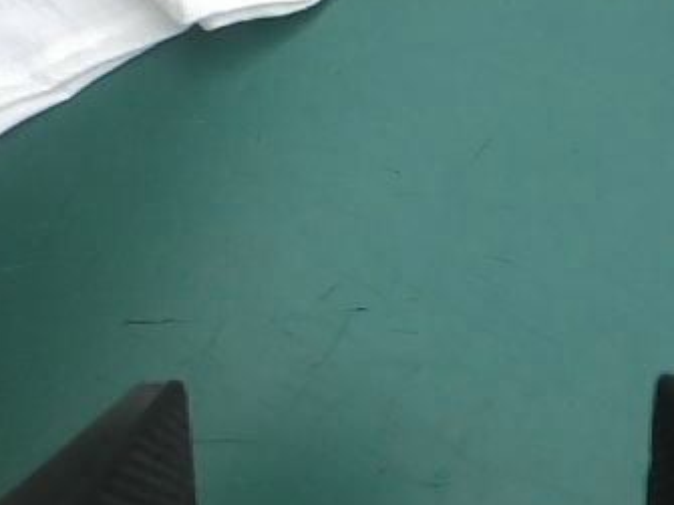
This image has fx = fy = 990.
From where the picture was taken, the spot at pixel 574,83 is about 16 in away.
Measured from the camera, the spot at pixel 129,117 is 15 in away.
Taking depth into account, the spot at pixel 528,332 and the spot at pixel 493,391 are 1 in apart.
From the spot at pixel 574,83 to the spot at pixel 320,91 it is 4 in.
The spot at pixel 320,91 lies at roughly 15 in from the camera.
